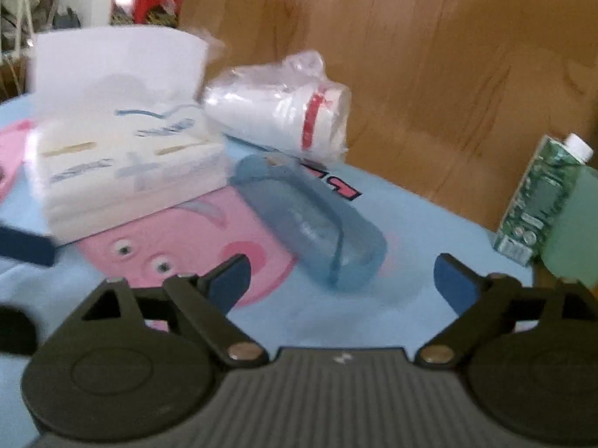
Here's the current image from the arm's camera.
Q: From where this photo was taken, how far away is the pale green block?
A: 23.0cm.
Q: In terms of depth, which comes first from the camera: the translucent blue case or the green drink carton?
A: The translucent blue case.
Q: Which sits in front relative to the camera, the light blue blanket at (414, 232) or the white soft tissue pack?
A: The white soft tissue pack.
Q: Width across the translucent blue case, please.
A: 5.3cm.
